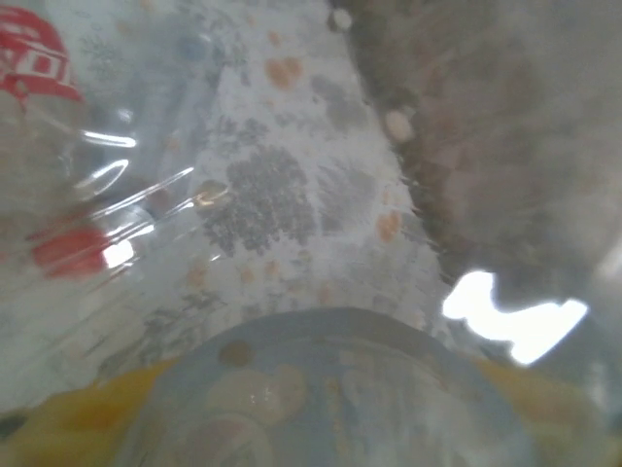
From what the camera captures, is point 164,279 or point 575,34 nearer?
point 164,279

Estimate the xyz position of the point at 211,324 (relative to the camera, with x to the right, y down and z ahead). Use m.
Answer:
(-0.075, 0.065, 0.273)

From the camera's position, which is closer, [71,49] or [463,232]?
[71,49]

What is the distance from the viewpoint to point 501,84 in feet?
1.843

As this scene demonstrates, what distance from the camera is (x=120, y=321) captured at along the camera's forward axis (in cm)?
22.7

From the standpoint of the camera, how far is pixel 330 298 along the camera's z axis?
1.258 ft

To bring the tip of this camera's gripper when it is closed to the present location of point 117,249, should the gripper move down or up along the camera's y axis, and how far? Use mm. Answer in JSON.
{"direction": "up", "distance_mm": 25}

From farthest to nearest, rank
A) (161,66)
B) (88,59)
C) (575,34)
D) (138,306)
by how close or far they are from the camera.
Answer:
(575,34) → (161,66) → (88,59) → (138,306)

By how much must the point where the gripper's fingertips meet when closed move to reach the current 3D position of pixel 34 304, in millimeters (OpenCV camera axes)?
(-149, 3, 104)

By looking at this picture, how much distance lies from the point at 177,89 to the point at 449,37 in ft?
1.498

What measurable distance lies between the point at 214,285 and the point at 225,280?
0.012 metres

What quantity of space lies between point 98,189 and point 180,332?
10.7 centimetres

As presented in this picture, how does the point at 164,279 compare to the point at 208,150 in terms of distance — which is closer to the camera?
the point at 164,279

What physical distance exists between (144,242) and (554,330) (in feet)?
2.149

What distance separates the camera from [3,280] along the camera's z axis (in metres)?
0.191

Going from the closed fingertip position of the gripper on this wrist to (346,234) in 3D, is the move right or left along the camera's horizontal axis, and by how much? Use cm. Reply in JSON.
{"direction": "right", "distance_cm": 3.5}

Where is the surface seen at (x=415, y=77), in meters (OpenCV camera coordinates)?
(0.168, -0.260, 0.626)

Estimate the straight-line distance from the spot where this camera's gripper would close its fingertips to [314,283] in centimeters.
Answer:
27.9

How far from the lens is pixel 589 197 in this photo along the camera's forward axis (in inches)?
21.46

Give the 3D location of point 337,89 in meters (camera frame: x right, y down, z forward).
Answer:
(0.033, -0.203, 0.534)

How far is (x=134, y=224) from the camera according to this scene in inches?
9.91

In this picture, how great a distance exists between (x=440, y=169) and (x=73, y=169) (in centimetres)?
56.2

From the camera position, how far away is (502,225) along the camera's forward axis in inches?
24.48

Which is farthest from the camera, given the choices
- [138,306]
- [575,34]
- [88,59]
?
[575,34]

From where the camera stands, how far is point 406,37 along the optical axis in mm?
613

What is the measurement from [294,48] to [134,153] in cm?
29.6

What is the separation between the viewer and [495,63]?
558mm
